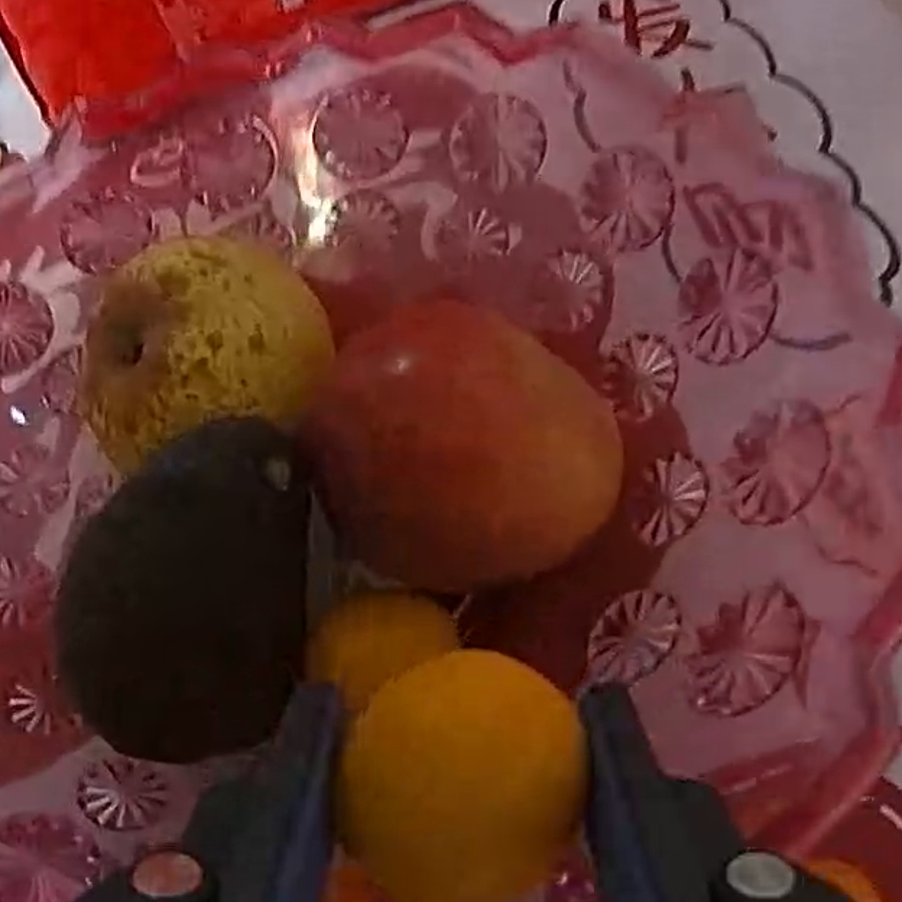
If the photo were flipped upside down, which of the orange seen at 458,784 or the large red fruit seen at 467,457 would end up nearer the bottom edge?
The large red fruit
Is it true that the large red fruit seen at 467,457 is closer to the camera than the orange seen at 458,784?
No
